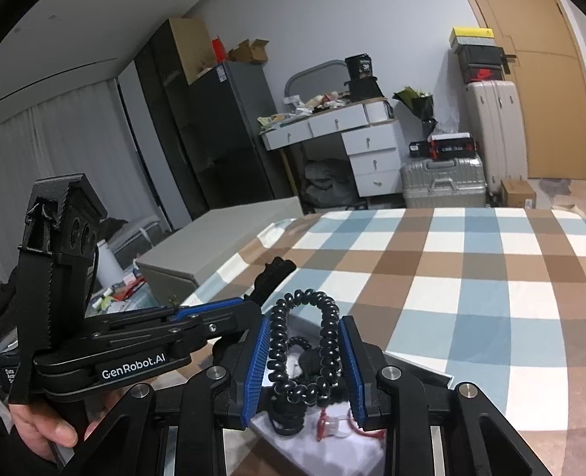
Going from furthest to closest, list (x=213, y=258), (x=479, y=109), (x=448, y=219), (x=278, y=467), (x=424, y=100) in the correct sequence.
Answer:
(x=424, y=100) → (x=479, y=109) → (x=213, y=258) → (x=448, y=219) → (x=278, y=467)

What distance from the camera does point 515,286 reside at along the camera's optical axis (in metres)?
0.219

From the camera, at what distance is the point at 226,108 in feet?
6.090

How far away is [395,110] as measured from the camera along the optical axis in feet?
5.402

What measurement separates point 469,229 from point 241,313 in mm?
387

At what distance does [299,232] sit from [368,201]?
52.13 inches

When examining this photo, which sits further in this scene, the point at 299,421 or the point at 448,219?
the point at 448,219

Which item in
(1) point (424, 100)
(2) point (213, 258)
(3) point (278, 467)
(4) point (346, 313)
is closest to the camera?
(3) point (278, 467)

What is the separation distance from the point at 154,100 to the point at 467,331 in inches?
122.67

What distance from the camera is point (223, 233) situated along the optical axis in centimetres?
60.8

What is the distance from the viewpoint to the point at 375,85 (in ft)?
4.590

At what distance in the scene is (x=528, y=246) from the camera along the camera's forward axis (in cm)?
26.1

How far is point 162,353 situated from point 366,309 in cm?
24.3

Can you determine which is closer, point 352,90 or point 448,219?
point 448,219

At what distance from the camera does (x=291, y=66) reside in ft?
6.246

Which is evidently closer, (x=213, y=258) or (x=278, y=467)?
(x=278, y=467)

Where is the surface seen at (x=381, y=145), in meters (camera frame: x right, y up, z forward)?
(0.549, 0.590, 1.496)

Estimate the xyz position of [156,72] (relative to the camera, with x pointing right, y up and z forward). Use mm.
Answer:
(-1460, 1778, 2066)

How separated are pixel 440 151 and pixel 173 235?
4.193ft

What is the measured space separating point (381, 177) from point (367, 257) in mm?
1368

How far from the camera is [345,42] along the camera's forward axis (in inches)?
62.64

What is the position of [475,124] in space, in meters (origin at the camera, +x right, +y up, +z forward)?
(1.108, 0.731, 1.204)

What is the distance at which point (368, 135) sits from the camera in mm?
1500
